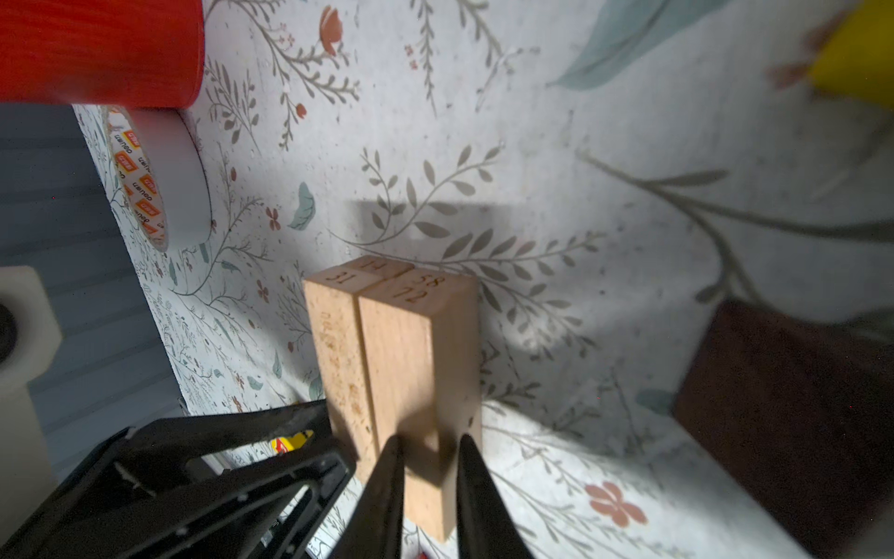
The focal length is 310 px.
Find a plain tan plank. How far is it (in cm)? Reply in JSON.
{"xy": [420, 309], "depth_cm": 7.7}
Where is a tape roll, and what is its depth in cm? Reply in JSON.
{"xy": [150, 142], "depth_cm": 17.4}
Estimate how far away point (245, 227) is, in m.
0.180
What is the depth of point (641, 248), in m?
0.068
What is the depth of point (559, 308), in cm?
8.3
